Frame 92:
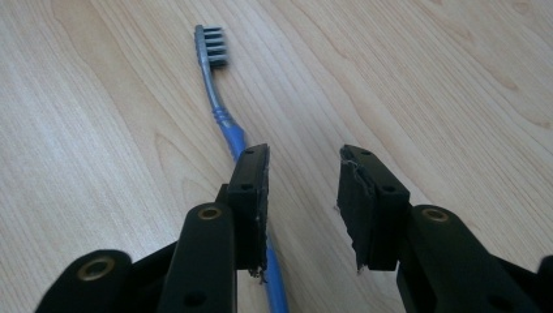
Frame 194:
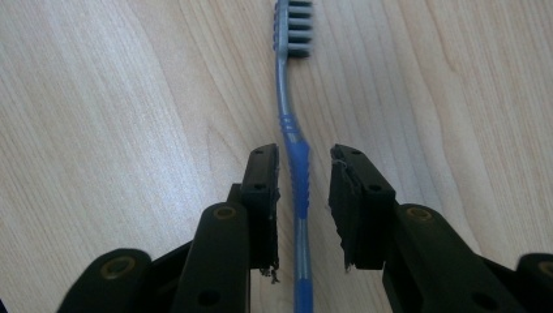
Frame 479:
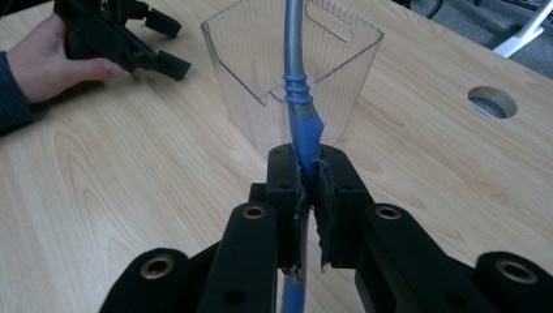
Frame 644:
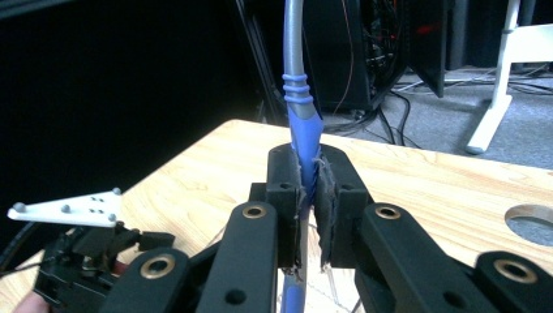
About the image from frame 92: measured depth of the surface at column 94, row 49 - 16.9 cm.
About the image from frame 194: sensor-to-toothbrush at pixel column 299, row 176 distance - 13.6 cm.
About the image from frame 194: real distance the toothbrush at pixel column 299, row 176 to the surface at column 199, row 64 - 7.2 cm.
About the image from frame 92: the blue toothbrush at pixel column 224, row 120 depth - 15.9 cm.
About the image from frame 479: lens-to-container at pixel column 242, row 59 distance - 27.1 cm.
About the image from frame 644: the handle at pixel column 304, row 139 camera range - 9.5 cm.
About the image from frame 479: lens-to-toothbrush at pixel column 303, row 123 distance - 9.3 cm.
